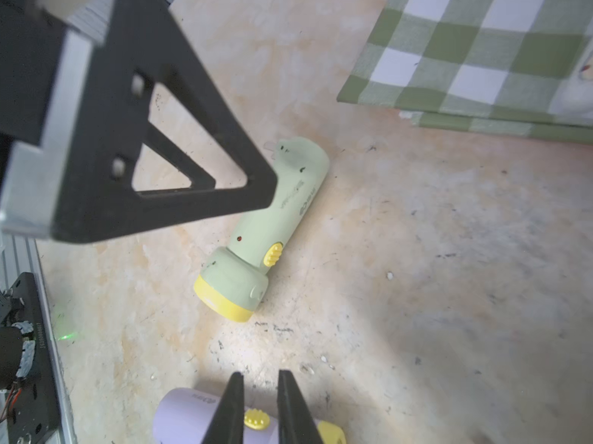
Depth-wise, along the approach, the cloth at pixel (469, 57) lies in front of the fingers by 11.6 centimeters.
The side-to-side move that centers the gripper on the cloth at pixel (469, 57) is 12.1 centimeters to the right.
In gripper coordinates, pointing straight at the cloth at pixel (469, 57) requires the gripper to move up.
